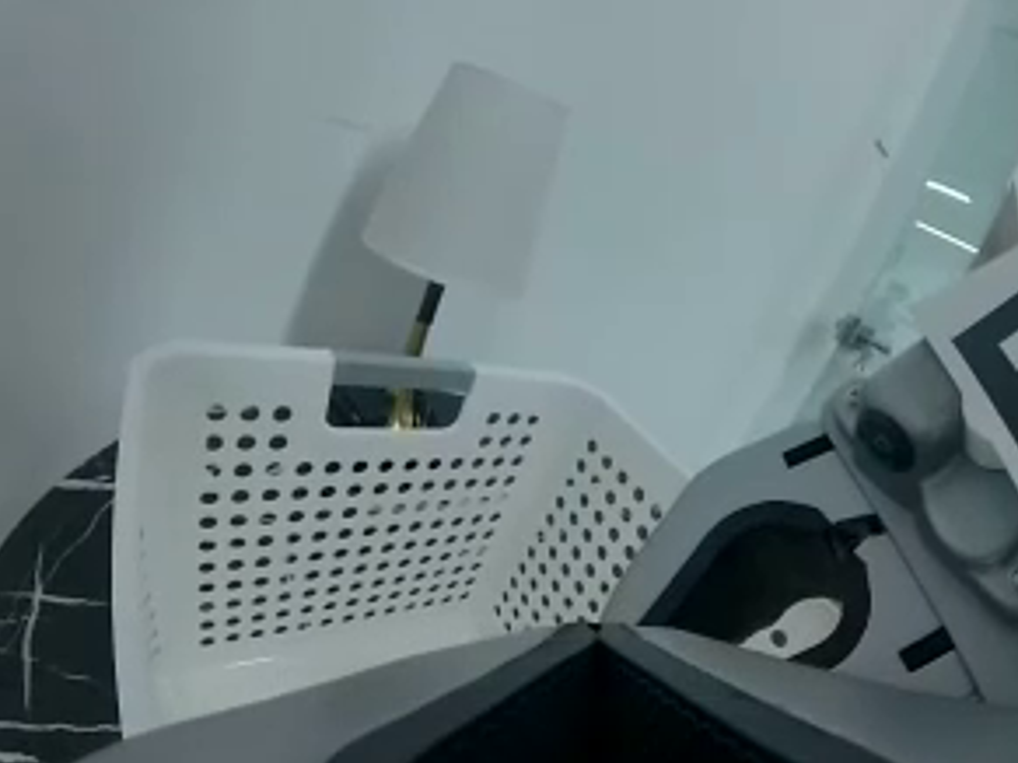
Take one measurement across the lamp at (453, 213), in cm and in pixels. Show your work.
True size ≈ 13.8 cm
Edge pixels: (386, 180), (530, 252)
Size in the image = √((530 - 386)² + (252 - 180)²) = 161 px
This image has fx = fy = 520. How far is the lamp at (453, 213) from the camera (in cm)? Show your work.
Depth = focal length × true size / size in the image = 520 × 13.8 / 161 = 44.6 cm
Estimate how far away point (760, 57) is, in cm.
72.6
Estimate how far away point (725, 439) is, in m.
1.242
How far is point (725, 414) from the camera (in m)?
1.179
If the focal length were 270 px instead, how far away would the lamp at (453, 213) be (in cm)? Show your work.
Depth = focal length × true size / size in the image = 270 × 13.8 / 161 = 23.1 cm
